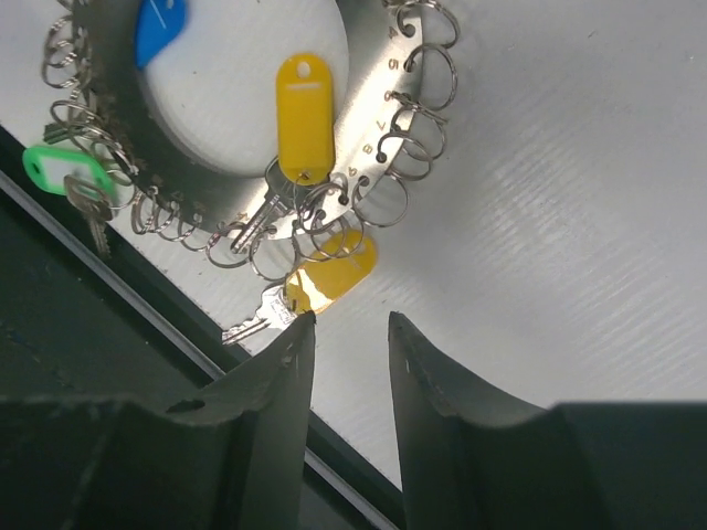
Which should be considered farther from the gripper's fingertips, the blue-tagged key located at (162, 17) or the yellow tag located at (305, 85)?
blue-tagged key
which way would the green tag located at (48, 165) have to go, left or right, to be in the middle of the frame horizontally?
right
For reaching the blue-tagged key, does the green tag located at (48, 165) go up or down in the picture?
up
